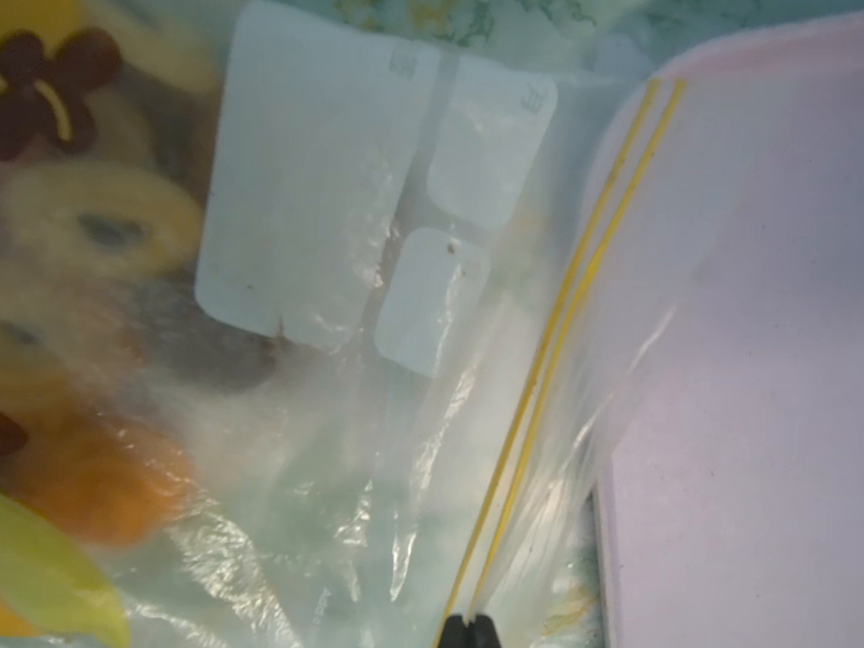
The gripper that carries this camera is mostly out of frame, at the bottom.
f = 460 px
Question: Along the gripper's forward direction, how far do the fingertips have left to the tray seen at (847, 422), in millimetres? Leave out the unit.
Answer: 58

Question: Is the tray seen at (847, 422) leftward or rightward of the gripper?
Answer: right

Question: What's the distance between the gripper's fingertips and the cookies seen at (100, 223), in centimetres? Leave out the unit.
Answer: 12

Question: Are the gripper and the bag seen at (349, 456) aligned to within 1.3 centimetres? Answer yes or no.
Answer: No.

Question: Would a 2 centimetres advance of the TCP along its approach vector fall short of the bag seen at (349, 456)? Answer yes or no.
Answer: Yes.

